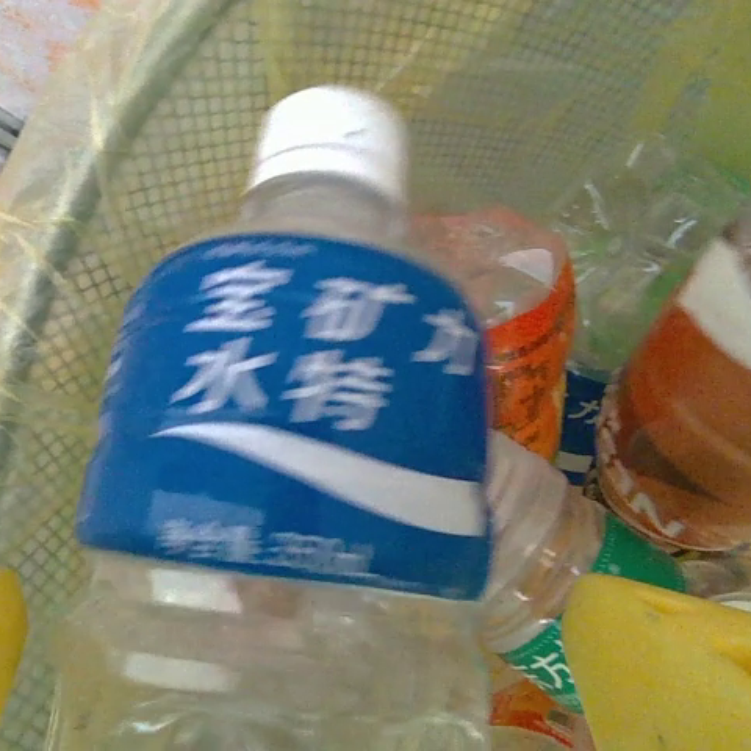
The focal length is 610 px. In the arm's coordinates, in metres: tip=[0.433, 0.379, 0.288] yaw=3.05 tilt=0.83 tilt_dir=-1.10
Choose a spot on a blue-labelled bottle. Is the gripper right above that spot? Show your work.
Blue-labelled bottle: at (293, 454)
Spot straight below the gripper: (295, 600)
Error right in the picture ≈ 0.010 m
Error up in the picture ≈ 0.020 m
Picture right, in the arm's axes = (cos(yaw), sin(yaw)) = (cos(3.05), sin(3.05)) = (-0.996, 0.091)
Picture up, in the arm's axes = (-sin(yaw), cos(yaw)) = (-0.091, -0.996)
Move = error right * picture right + error up * picture up = 0.010 * (-0.996, 0.091) + 0.020 * (-0.091, -0.996) = (-0.012, -0.019) m
Goal = tip + move = (0.433, 0.379) + (-0.012, -0.019) = (0.421, 0.360) m
Length of the move = sqrt((-0.012)^2 + (-0.019)^2) = 0.022 m
Lined up (within 0.02 m)? 0.022 >= 0.02, so no
